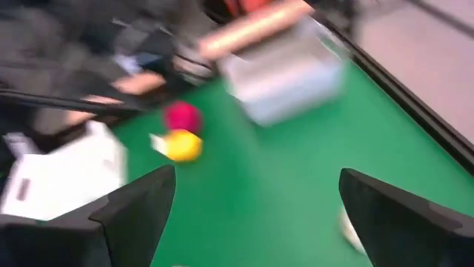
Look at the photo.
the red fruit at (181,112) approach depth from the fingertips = 35.7 cm
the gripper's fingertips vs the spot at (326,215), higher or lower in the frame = higher
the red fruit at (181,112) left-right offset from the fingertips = 11.9 cm left
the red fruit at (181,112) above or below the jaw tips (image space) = above
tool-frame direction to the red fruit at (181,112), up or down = down
